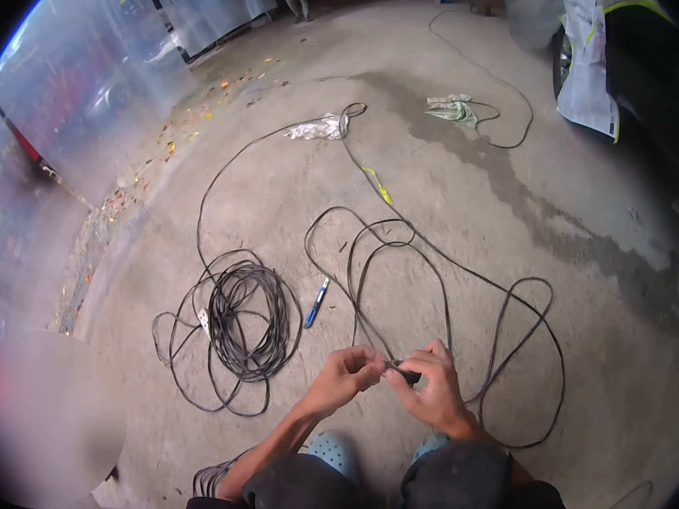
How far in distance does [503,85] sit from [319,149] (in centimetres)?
110.8

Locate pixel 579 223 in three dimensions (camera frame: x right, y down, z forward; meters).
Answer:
(0.864, -0.117, 0.638)

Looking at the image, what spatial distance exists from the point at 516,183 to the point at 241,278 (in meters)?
1.02

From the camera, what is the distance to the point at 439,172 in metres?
0.86

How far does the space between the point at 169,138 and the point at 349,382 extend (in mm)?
2618

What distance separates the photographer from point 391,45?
1373 millimetres

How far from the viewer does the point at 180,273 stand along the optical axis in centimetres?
92.2

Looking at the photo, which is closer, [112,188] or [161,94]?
[161,94]

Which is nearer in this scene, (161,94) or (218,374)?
(218,374)

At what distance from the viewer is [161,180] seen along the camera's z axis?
1470 millimetres

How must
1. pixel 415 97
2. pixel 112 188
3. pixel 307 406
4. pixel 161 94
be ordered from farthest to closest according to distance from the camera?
pixel 112 188, pixel 161 94, pixel 415 97, pixel 307 406

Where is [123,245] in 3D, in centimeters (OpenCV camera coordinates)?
(-139.5, -6.7, 126.2)

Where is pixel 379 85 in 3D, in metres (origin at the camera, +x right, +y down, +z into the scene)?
(0.205, -0.897, 1.167)

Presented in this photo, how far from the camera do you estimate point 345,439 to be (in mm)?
520

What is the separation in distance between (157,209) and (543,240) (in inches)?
72.91

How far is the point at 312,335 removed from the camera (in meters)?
0.69

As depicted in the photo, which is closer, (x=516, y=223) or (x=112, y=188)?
(x=516, y=223)

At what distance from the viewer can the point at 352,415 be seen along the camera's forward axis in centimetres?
56.8

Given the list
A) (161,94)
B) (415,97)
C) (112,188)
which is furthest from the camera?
(112,188)

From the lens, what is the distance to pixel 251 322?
0.75m

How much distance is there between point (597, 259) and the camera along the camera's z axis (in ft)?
1.85

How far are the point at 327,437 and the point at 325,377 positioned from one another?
331 mm

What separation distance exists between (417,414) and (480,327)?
0.42 meters
